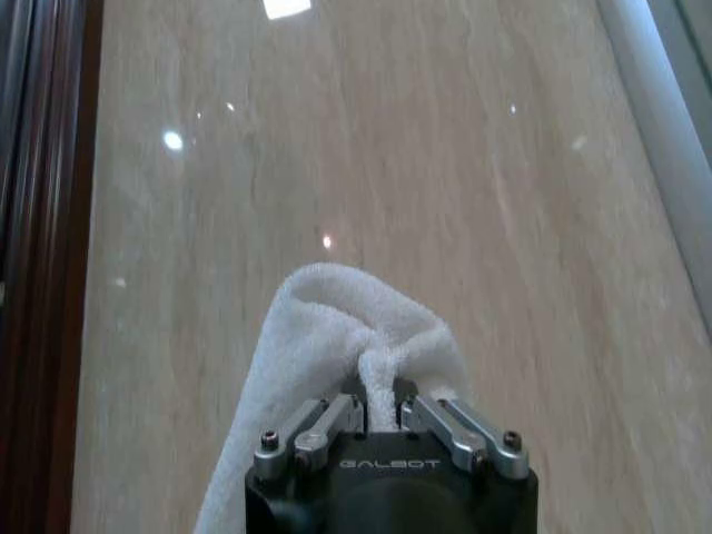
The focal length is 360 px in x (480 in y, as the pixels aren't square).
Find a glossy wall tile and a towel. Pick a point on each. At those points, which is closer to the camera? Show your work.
Glossy wall tile: pixel (445, 132), depth ≈ 33.3 cm
Towel: pixel (333, 322), depth ≈ 22.9 cm
Compare the depths: 22.9 < 33.3
Answer: towel
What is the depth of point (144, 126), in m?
0.35
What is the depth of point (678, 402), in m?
0.27
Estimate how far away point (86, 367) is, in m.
0.29
